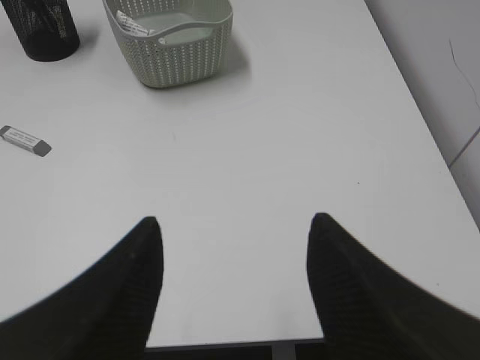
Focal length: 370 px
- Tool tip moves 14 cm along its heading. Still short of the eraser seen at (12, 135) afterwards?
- yes
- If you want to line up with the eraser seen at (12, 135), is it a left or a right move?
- Confirmed: left.
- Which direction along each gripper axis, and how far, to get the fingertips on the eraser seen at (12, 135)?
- The gripper should go 25.3 cm left, 7.1 cm down and 30.9 cm forward.
